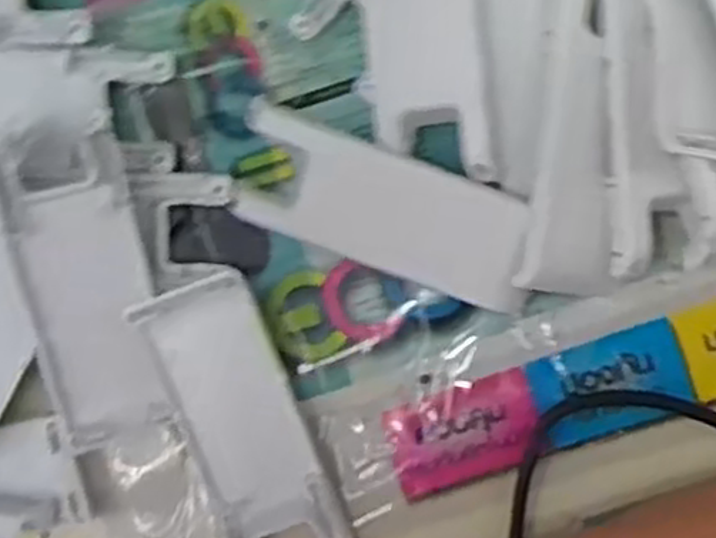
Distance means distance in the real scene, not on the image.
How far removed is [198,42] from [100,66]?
0.108 ft

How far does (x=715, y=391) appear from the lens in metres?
0.333

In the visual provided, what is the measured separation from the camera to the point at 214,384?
34.4cm

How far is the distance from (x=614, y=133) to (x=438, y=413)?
0.110m

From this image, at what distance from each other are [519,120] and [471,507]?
0.130m

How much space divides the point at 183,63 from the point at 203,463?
133 millimetres

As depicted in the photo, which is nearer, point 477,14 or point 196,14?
point 477,14

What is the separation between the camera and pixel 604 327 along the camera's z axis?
34.9 cm

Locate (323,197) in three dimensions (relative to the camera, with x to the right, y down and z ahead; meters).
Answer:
(-0.011, -0.023, 0.343)

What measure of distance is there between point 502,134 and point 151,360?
0.442ft

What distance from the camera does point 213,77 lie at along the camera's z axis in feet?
1.212

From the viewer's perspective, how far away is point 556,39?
1.054 ft

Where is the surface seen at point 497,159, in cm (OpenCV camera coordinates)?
(4.5, -3.5, 33.1)

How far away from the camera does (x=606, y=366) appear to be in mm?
341

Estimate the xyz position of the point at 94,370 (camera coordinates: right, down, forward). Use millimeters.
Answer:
(-84, 33, 346)

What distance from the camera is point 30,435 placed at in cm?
36.8

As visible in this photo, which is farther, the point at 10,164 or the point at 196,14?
the point at 196,14

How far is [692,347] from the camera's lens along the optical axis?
1.100 feet

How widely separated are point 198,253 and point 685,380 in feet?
0.558

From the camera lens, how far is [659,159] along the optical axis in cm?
32.1
